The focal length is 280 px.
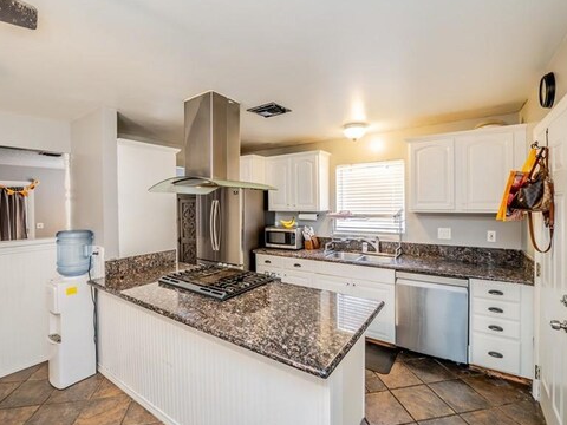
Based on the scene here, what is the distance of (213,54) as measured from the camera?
170 cm

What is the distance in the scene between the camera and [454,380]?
2.33 metres

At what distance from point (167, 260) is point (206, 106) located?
175 centimetres

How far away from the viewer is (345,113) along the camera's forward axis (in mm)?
2791

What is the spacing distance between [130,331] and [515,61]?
11.1 ft

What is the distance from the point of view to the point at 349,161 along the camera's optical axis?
3.77 m

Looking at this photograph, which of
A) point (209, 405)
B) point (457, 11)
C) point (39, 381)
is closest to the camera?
point (457, 11)

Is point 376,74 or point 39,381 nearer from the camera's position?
point 376,74

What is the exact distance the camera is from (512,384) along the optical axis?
224 cm

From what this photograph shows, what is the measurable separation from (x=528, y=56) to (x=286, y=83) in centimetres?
158

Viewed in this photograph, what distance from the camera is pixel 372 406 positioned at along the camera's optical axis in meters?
2.07

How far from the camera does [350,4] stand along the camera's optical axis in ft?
4.04

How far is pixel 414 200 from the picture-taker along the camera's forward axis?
3.01 meters

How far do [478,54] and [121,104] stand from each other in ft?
9.34

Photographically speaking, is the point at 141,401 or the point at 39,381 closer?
the point at 141,401

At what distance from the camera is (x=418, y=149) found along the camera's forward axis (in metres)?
2.94

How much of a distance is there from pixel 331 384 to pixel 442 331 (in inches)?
74.7

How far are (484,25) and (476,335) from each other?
2.41m

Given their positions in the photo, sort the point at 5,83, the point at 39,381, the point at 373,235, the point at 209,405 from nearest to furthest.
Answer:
1. the point at 209,405
2. the point at 5,83
3. the point at 39,381
4. the point at 373,235

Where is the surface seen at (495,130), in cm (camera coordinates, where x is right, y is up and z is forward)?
(201, 78, 250)

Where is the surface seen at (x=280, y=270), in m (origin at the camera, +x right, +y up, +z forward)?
(-0.02, -0.78, 3.69)

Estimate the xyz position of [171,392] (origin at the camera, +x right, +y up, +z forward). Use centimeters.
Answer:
(-74, -121, 191)

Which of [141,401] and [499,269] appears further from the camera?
[499,269]
